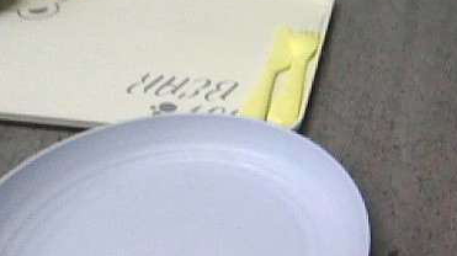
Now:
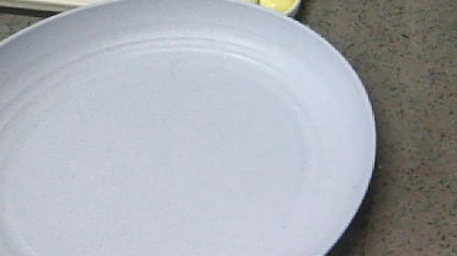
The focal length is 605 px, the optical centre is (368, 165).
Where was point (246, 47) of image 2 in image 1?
[254, 157]
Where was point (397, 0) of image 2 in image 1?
[388, 116]
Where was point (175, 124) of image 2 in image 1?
[188, 225]
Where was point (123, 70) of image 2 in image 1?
[143, 178]
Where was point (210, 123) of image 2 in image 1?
[219, 224]
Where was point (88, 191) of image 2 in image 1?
out of view
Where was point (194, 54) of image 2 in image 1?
[207, 164]
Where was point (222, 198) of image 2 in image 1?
out of view
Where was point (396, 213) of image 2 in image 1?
out of view
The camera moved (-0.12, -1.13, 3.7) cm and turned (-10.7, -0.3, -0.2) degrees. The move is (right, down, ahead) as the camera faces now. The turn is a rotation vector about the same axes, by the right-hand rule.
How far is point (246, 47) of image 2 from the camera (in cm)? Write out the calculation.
In image 1: (254, 157)
Lens distortion: small
Corrected for the turn = (254, 157) rotated by (10.7, 0.3, 0.2) degrees = (255, 42)
Shift in x = 255 - 246 = 9 px, too small to triangulate
Estimated depth ≈ 37.0 cm
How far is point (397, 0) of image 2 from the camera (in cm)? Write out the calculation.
In image 1: (388, 116)
Lens distortion: small
Corrected for the turn = (388, 116) rotated by (10.7, 0.3, 0.2) degrees = (392, -1)
Shift in x = 392 - 397 = -5 px, too small to triangulate
Estimated depth ≈ 43.2 cm
